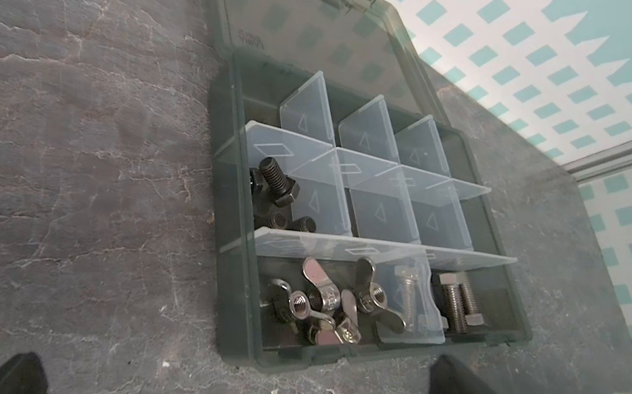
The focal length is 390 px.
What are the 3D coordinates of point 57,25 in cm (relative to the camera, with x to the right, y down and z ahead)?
(-17.4, -10.9, 22.3)

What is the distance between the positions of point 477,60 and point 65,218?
2.049 ft

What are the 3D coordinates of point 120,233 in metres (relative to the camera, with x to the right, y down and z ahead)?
(-0.118, 0.021, 0.216)

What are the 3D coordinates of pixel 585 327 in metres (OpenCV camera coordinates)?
(0.340, 0.155, 0.620)

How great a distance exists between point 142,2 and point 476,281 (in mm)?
397

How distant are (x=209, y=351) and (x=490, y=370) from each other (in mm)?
304

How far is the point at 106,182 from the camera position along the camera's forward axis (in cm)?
21.9

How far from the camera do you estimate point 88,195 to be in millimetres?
209

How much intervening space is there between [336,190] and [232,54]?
0.379 ft

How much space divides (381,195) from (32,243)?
0.852 feet

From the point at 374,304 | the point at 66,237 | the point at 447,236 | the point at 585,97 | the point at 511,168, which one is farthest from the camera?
the point at 585,97

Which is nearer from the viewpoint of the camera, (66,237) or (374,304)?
(66,237)

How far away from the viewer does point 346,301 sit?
0.311 meters

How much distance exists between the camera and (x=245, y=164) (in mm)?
236

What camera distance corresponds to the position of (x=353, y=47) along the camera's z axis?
0.463 metres

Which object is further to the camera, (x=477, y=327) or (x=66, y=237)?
(x=477, y=327)

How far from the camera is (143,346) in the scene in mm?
209

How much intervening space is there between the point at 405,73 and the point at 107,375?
45.5 centimetres

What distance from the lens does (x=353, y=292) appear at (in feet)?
1.071

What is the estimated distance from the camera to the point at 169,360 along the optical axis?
8.58 inches

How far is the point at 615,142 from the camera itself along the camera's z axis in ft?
2.688

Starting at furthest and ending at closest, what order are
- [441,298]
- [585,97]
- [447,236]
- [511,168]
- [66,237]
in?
[585,97], [511,168], [441,298], [447,236], [66,237]

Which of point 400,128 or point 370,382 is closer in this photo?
point 370,382
